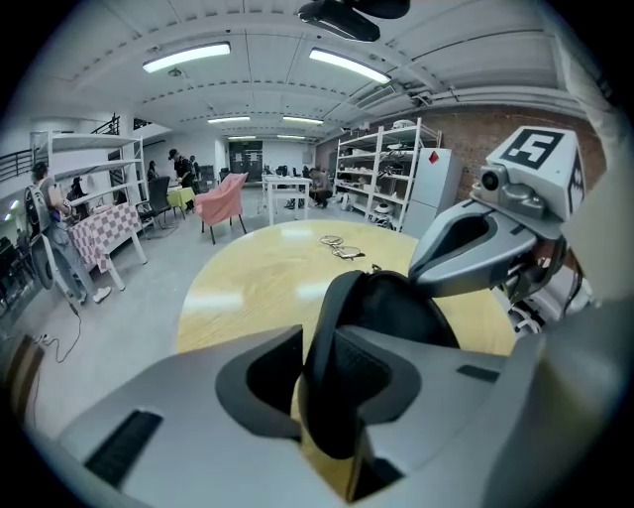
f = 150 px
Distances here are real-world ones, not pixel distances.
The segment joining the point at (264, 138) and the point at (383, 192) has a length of 4.950 m.
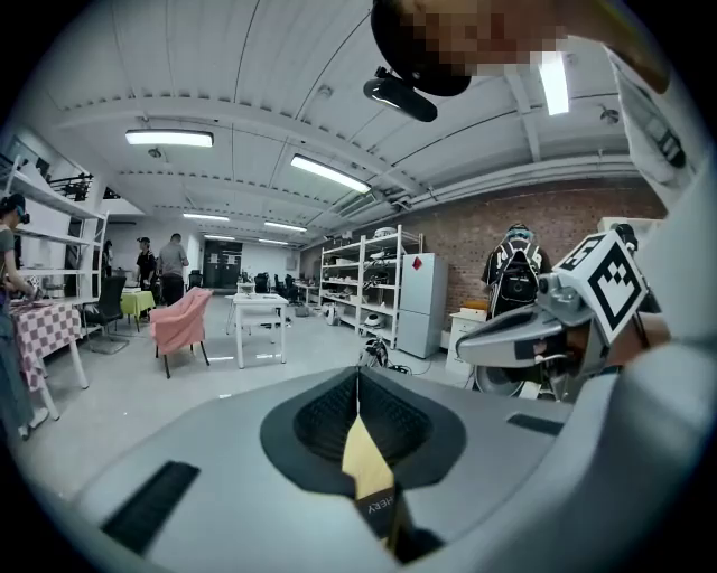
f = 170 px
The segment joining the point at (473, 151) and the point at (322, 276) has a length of 4.416 m.
